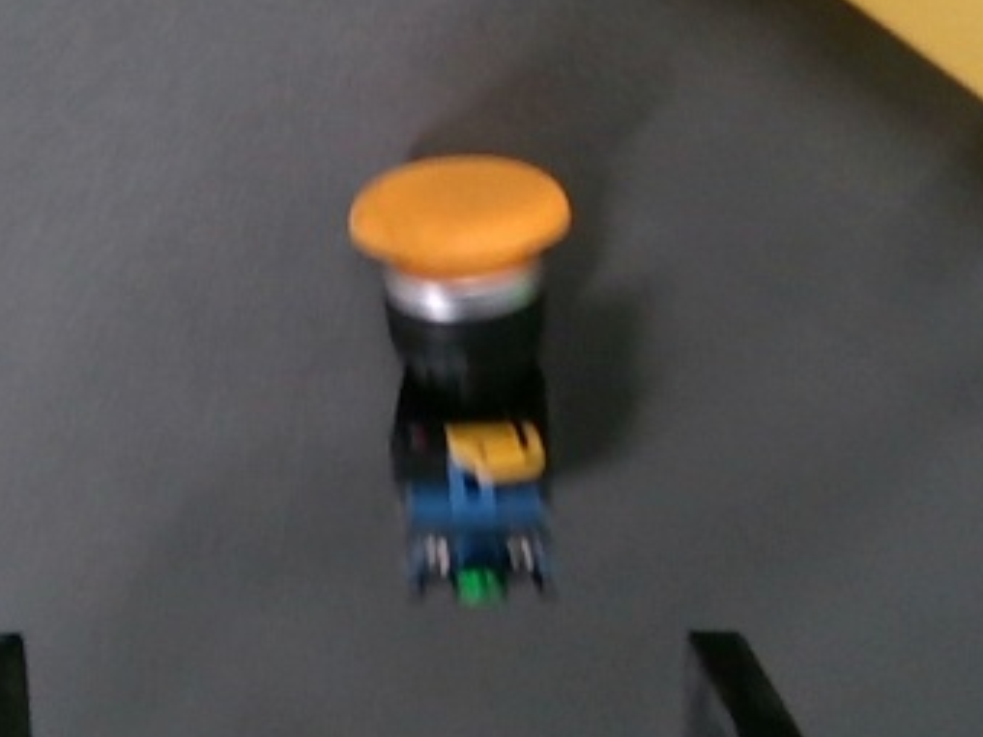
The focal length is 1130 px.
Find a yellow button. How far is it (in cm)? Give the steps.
Pixel: (448, 216)
Edges: (352, 217), (569, 217)
Size in pixels = 569 - 352 = 217 px
True size: about 3.7 cm
Distance from the camera = focal length * true size / size in pixels = 1130 * 3.7 / 217 = 19.3 cm
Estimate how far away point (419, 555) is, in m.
0.212
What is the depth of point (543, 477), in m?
0.206
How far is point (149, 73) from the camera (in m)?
0.211
